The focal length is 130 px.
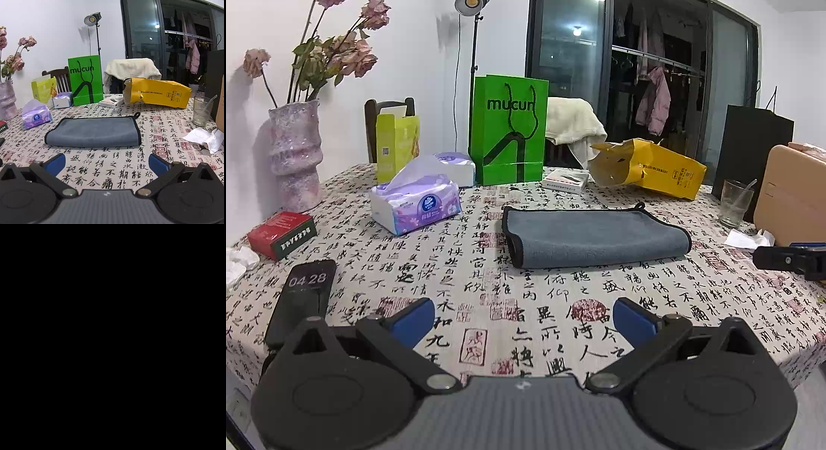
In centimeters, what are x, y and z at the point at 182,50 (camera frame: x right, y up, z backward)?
(183.3, 162.7, -268.4)

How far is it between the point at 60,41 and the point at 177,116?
1.421 m

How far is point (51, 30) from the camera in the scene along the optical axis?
104.7 centimetres

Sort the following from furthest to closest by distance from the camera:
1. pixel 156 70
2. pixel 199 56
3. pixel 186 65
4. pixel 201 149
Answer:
pixel 186 65
pixel 199 56
pixel 156 70
pixel 201 149

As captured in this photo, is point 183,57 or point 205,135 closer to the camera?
point 205,135

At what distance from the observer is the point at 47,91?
29.11 inches

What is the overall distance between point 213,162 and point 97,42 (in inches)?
78.57

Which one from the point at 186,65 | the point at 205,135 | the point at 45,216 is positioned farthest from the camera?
the point at 186,65

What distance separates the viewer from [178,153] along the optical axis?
0.998 feet

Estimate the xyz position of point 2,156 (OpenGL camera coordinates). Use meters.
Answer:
(-0.390, -0.146, -0.310)

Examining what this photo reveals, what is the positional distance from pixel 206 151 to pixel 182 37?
332.9 centimetres

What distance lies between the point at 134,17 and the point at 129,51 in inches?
27.29

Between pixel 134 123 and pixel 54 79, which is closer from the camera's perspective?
pixel 134 123

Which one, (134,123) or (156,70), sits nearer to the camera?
(134,123)

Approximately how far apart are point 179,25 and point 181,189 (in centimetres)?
365.2

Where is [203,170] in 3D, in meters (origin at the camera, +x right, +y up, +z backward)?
(0.066, -0.039, -0.066)

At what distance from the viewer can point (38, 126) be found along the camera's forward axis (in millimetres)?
500

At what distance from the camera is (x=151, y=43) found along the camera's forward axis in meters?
1.913

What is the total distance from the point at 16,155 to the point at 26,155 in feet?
0.142

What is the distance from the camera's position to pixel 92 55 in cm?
63.8

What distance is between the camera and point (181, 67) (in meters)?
2.910

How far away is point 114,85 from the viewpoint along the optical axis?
1.573 metres

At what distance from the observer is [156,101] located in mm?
560
